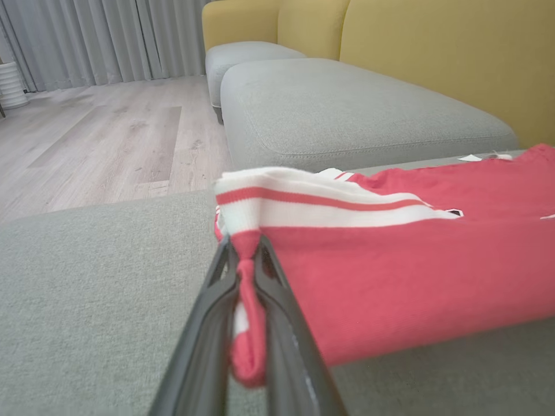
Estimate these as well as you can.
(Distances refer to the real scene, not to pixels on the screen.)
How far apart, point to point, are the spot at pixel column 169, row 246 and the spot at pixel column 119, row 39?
Approximately 3.53 meters.
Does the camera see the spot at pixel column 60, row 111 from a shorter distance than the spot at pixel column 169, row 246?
No.
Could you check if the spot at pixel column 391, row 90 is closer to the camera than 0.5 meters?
No.
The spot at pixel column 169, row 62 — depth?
Approximately 3.07 meters.
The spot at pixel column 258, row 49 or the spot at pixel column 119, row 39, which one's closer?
The spot at pixel column 258, row 49.
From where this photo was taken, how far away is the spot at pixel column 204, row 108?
Approximately 2.03 meters.
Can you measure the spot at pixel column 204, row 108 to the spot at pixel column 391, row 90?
Approximately 1.57 meters.
